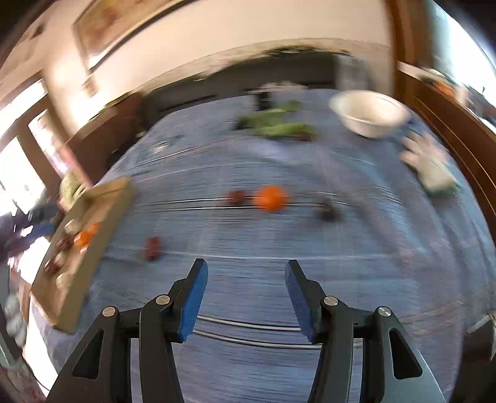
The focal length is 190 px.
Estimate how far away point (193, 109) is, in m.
0.608
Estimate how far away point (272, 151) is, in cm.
29.2
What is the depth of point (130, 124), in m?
1.361
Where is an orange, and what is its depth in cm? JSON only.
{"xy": [271, 197], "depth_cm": 21.3}
